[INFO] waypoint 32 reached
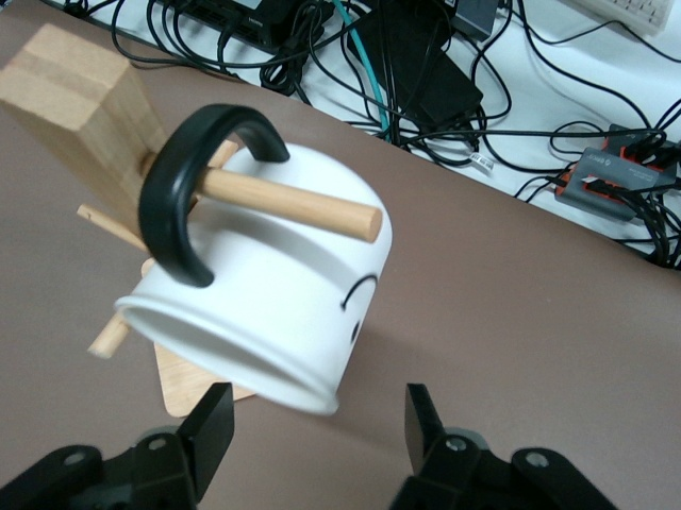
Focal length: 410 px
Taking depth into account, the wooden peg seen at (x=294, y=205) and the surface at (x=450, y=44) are 553 mm apart.
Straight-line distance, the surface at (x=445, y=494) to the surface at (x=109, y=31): 627 mm.
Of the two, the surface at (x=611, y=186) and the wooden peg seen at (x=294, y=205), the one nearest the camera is the wooden peg seen at (x=294, y=205).
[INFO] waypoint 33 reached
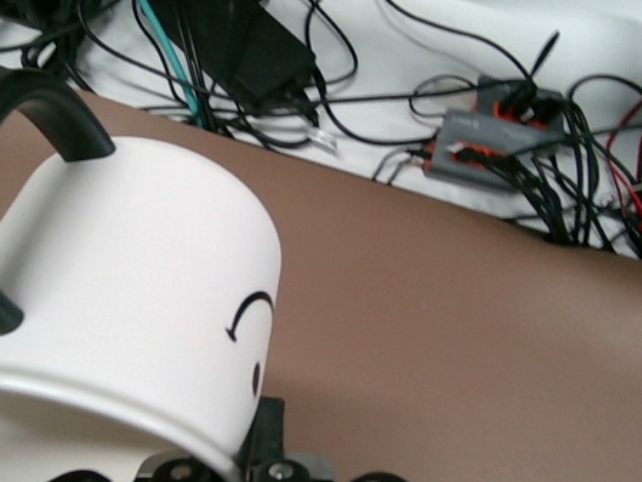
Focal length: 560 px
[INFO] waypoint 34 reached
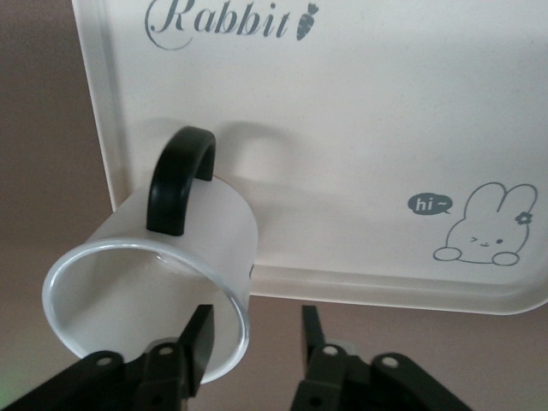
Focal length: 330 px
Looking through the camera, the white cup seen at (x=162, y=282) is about 212 mm away.
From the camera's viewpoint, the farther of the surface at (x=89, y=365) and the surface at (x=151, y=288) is the surface at (x=151, y=288).
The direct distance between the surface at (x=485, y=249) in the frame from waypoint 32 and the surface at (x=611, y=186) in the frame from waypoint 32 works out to 160 mm.
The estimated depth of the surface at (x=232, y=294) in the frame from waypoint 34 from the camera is 140 mm.
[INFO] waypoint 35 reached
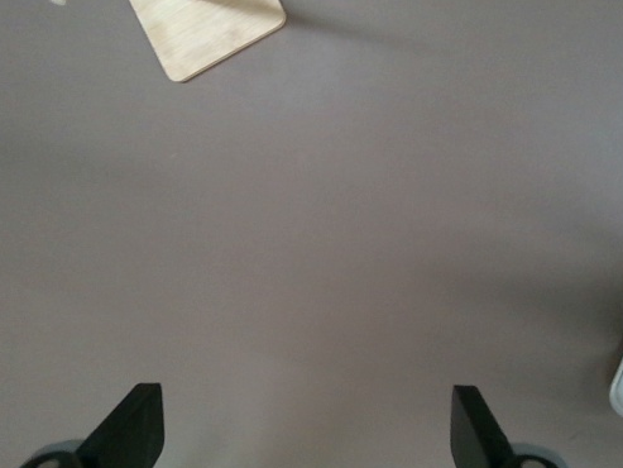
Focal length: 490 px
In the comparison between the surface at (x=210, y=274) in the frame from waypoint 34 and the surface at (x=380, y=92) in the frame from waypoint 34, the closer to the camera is the surface at (x=210, y=274) in the frame from waypoint 34.
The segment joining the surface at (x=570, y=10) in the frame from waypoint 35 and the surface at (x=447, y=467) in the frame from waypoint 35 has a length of 583 mm.
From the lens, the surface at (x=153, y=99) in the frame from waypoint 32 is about 489 mm away.
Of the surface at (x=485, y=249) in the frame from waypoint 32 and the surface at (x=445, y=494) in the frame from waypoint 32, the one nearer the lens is the surface at (x=445, y=494) in the frame from waypoint 32.
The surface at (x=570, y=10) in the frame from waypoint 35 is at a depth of 506 mm.
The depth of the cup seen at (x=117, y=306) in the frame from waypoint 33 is 117 mm.
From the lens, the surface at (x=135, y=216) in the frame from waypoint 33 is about 132 mm away.
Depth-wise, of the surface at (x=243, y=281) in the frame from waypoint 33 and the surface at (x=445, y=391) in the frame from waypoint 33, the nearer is the surface at (x=243, y=281) in the frame from waypoint 33.
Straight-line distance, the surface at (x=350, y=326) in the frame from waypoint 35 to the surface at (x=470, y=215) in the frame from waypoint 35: 208 mm.
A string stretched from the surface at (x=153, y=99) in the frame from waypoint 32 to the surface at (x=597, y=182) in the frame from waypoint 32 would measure 533 mm.
